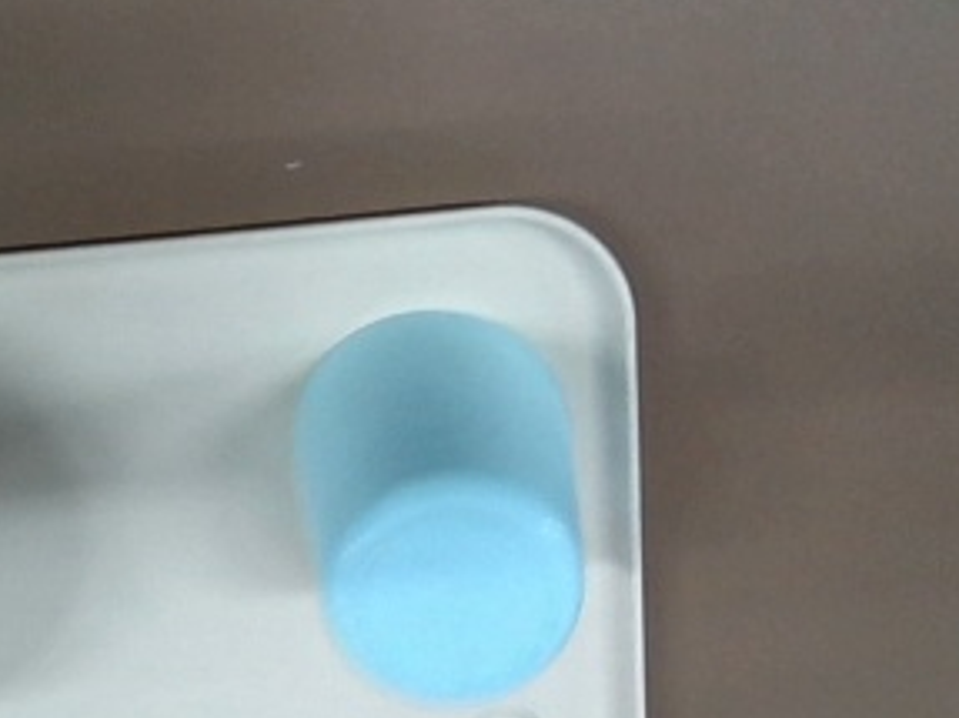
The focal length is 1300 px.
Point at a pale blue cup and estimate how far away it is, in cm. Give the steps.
Location: (472, 495)
Endpoints: (309, 520), (571, 494)
Size in the image = √((571 - 309)² + (520 - 494)²) = 263 px
True size ≈ 5.6 cm
Distance from the camera = focal length · true size / size in the image = 1300 · 5.6 / 263 = 27.7 cm
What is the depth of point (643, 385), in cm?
35.8
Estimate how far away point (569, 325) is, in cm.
34.8
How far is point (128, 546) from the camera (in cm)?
36.1
